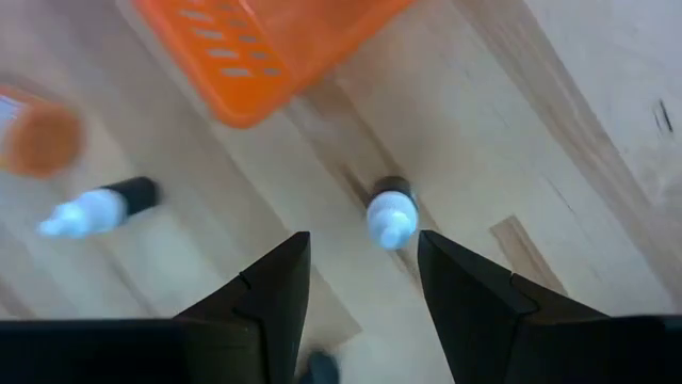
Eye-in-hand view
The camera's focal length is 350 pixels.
Answer this for the image: the tiny white-capped bottle located at 391,217 closer to the camera than point 26,153? Reply YES or NO.
Answer: YES
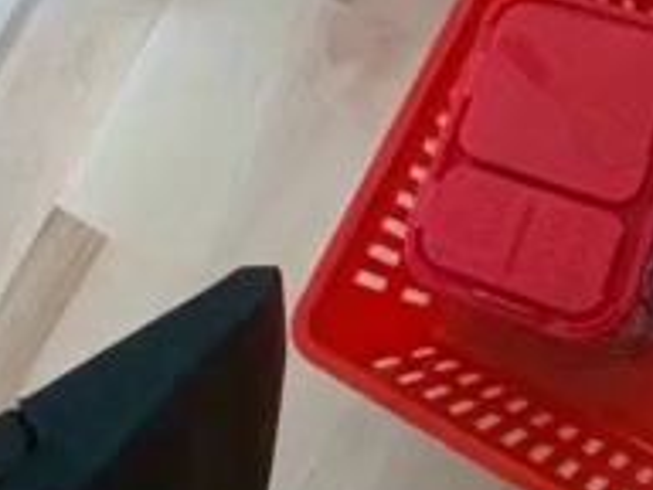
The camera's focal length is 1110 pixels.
Answer this for the image: point 474,188 closer to the camera than point 185,161? Reply YES or NO.
Answer: YES
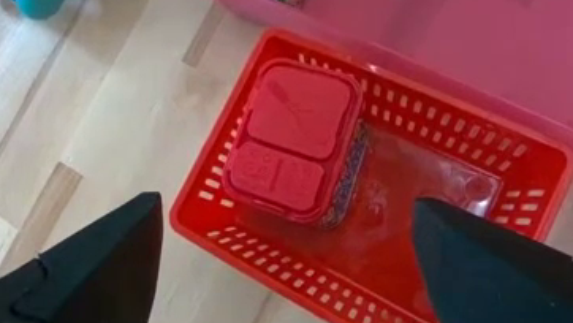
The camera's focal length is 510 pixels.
Answer this for the image: the red basket located at 475,179 closer to the camera than point 181,59? Reply YES or NO.
Answer: YES
